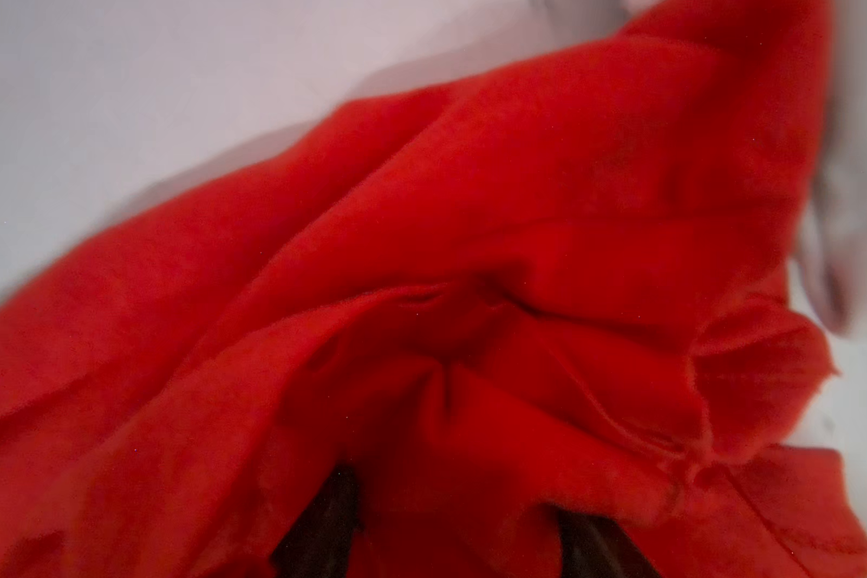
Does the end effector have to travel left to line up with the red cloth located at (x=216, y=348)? Yes
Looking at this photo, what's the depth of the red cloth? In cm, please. Approx. 8.2 centimetres
